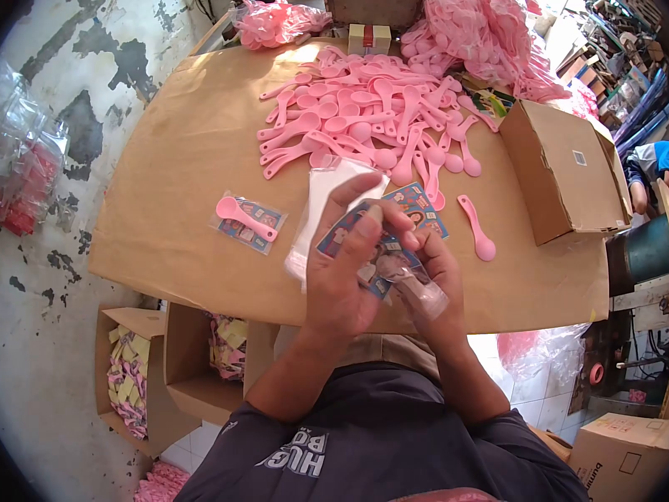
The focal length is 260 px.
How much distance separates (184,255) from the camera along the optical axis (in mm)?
376

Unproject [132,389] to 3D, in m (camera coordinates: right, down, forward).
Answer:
(-0.934, 0.641, 0.777)

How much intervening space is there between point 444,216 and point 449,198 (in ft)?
0.11

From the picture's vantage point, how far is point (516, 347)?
505mm

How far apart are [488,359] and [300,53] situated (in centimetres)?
149.1

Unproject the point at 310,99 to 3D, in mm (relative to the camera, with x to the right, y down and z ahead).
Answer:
(-47, -279, 414)

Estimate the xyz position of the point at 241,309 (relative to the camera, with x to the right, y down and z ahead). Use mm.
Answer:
(-137, 86, 353)

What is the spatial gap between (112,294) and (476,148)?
4.895 ft

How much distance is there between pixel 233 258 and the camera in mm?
367

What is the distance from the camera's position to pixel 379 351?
47.0 centimetres

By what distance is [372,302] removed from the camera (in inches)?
9.70

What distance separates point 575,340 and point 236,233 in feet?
6.17

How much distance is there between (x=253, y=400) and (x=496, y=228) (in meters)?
0.46

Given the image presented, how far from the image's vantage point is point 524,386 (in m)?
1.04

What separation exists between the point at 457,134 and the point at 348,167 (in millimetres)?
220

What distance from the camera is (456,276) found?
244mm

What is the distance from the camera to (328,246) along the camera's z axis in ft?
0.74

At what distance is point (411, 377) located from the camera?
1.272ft
